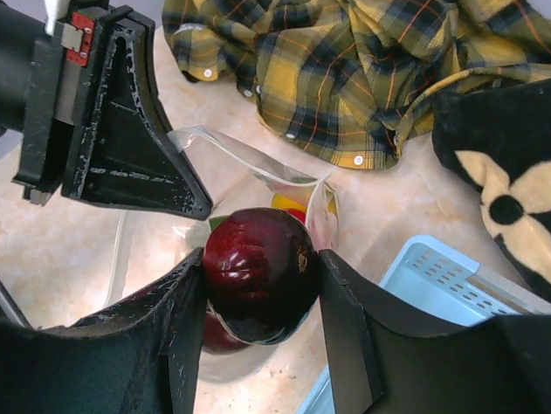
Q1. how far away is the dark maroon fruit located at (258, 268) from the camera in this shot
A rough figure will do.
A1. ~12 cm

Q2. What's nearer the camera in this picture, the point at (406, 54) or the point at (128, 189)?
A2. the point at (128, 189)

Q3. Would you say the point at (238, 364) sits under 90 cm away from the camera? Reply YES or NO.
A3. YES

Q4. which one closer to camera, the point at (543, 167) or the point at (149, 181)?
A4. the point at (149, 181)

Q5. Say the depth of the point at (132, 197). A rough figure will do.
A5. ~21 cm

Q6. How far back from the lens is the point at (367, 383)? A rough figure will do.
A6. ~7 cm

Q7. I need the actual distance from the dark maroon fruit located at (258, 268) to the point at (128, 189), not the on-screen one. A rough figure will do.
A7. ~12 cm

